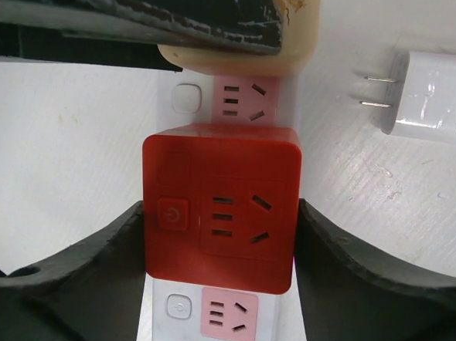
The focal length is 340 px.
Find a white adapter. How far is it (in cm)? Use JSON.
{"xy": [444, 86], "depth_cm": 15.4}
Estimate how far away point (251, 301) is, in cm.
18.1
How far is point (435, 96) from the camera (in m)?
0.156
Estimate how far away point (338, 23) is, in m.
0.184
